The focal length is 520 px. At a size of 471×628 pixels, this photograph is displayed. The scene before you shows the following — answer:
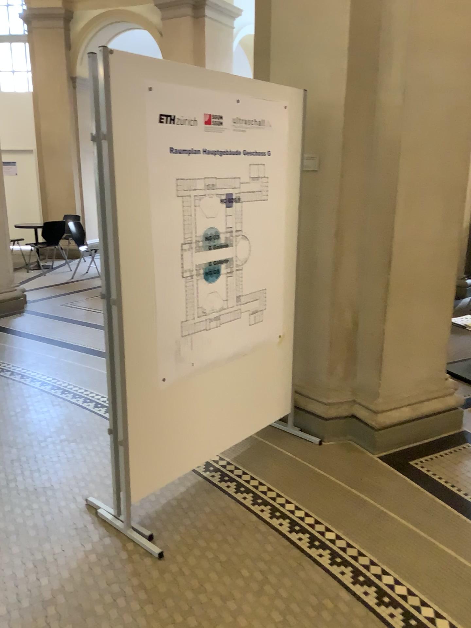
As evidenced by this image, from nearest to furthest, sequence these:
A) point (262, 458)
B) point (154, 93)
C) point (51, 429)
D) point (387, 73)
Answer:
1. point (154, 93)
2. point (387, 73)
3. point (262, 458)
4. point (51, 429)

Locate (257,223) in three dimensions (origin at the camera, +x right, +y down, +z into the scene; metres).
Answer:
(0.10, -0.44, 2.57)

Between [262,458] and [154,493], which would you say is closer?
[154,493]

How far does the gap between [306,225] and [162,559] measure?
1833 millimetres

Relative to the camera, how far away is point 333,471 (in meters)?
2.77

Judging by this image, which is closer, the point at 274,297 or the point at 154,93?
the point at 154,93

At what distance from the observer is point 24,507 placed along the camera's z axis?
8.05 feet

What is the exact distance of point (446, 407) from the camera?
320 cm

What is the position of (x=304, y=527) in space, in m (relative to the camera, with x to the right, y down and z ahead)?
(0.30, 0.96, 2.31)

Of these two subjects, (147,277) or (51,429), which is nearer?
(147,277)

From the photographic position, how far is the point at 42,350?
4.62 m

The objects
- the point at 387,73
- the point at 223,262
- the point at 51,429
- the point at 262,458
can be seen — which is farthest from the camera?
the point at 51,429

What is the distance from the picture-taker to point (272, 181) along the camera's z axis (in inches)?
102

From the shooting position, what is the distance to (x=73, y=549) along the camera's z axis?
218 cm

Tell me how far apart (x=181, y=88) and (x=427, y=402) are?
7.41ft

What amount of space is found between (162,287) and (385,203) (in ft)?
4.37

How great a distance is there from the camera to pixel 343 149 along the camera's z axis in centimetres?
278

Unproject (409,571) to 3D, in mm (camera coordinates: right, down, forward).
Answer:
(686, 1028, 2064)

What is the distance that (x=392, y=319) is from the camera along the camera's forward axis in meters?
2.88

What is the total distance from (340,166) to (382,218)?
36 cm

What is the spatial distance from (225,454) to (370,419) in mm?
865

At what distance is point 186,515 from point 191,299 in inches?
39.1

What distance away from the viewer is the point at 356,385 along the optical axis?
309 cm
